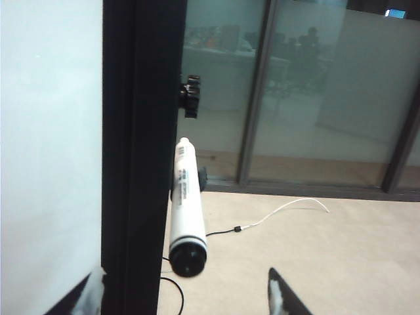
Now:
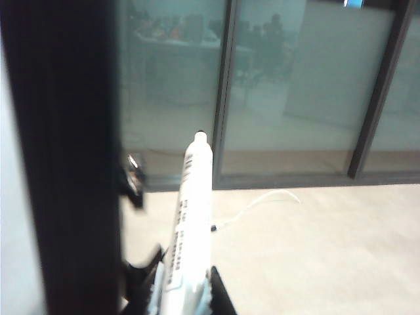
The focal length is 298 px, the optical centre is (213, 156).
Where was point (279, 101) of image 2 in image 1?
[311, 110]
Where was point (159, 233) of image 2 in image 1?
hidden
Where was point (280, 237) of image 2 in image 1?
[307, 246]
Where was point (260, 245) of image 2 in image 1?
[286, 251]
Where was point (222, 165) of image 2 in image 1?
[250, 169]
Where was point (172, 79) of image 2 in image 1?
[206, 85]
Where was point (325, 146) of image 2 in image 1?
[357, 158]
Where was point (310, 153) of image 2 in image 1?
[342, 165]
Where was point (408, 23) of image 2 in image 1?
out of view
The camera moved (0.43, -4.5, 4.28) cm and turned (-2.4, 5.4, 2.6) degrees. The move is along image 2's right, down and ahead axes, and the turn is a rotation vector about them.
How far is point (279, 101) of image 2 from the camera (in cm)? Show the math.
In image 1: (311, 110)
Lens distortion: small
With the camera's turn undone = (311, 110) rotated by (2.4, -5.4, -2.6) degrees = (279, 95)
Parallax in y = 95 − 101 = -6 px, too small to triangulate
Depth ≈ 180.4 cm
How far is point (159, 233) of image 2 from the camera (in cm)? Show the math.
In image 1: hidden, so can't triangulate
Depth ≈ 150.0 cm
